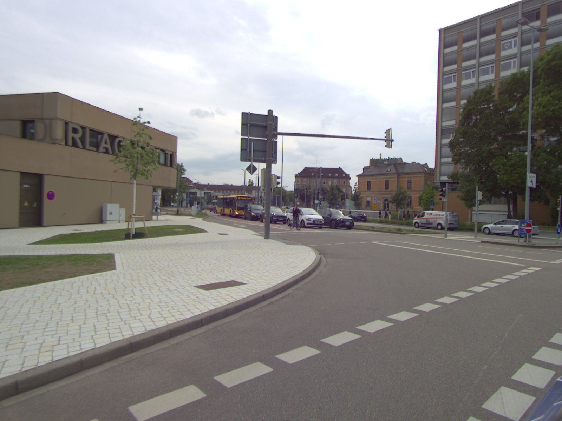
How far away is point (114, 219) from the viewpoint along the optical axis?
2439cm

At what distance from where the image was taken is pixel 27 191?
62.8ft

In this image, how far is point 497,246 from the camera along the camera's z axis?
52.1ft

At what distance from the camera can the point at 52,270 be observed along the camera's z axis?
325 inches

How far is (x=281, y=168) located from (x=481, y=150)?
25.8 metres

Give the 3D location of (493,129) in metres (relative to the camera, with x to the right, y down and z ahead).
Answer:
(23.50, -8.58, 37.98)

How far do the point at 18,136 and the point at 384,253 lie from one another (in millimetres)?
21949

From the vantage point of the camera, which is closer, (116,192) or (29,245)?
(29,245)

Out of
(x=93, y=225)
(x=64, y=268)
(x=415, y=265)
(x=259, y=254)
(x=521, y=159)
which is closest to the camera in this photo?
(x=64, y=268)

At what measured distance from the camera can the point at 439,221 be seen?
36.7 metres

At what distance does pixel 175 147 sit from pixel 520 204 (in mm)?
47668

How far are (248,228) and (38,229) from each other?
12.1 metres

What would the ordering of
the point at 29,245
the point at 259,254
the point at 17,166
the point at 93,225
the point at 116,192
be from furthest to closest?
the point at 116,192 → the point at 93,225 → the point at 17,166 → the point at 29,245 → the point at 259,254

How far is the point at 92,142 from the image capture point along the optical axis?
23.9 m

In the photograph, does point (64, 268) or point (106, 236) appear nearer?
point (64, 268)

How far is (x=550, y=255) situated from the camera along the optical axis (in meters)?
12.4

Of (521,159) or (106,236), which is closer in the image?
(106,236)

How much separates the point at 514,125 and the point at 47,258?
4217cm

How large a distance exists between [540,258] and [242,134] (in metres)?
13.1

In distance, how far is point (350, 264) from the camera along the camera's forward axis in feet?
31.5

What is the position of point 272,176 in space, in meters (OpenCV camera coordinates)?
(-0.40, -1.64, 17.66)

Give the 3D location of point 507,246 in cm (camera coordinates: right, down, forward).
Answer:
(1090, 165, 1652)

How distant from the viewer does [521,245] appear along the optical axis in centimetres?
1708
